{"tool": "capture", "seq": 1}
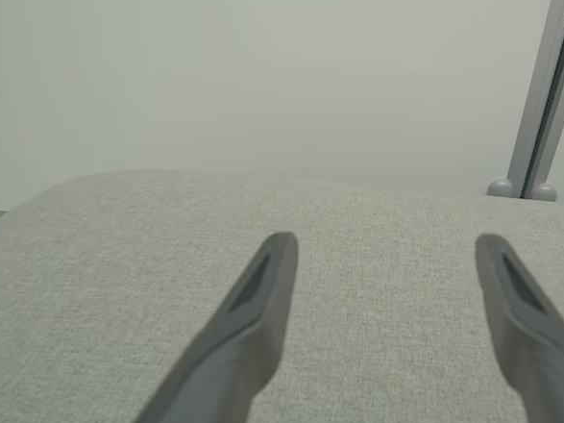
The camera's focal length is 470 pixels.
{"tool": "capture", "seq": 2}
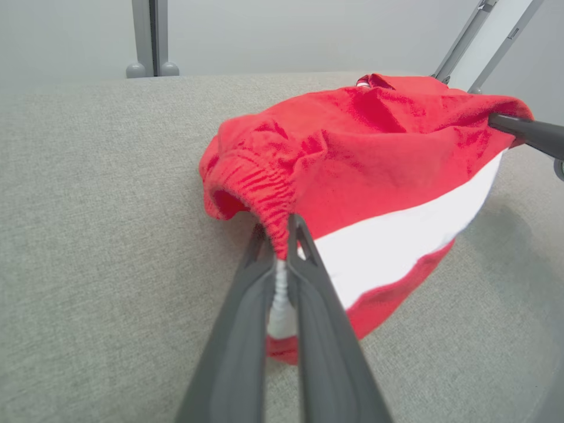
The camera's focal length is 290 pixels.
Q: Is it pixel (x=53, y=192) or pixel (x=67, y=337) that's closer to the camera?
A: pixel (x=67, y=337)
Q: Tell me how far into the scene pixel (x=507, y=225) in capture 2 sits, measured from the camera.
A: 32.1 cm
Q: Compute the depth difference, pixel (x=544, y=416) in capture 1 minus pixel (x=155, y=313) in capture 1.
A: -24.2 cm
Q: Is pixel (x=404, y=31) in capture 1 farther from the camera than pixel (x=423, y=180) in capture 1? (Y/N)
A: N
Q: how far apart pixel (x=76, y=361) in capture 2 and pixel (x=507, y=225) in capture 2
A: 40.9 cm
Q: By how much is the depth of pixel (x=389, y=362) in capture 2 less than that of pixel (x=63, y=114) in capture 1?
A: 68.6 cm
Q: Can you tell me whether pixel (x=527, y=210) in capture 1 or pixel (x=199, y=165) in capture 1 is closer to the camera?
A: pixel (x=527, y=210) in capture 1
